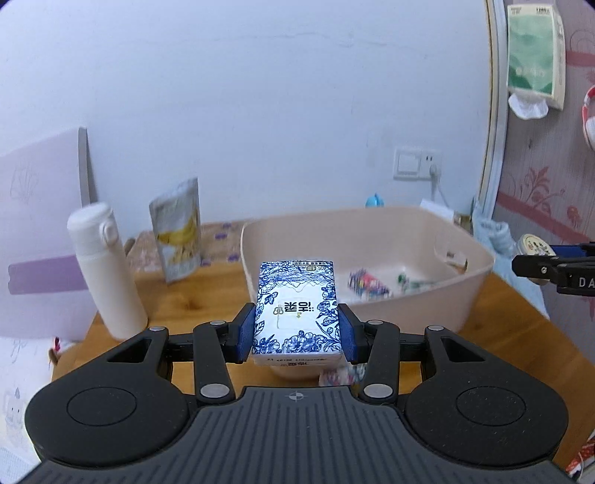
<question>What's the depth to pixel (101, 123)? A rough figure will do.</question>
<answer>Roughly 48 centimetres.</answer>
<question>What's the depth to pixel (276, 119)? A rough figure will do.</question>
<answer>Roughly 59 centimetres.</answer>
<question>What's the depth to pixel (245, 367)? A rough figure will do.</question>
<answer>Roughly 30 centimetres.</answer>
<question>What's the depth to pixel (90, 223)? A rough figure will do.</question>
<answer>Roughly 24 centimetres.</answer>
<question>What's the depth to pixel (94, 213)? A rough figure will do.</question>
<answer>Roughly 25 centimetres.</answer>
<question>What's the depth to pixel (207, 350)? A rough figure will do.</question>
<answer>Roughly 8 centimetres.</answer>
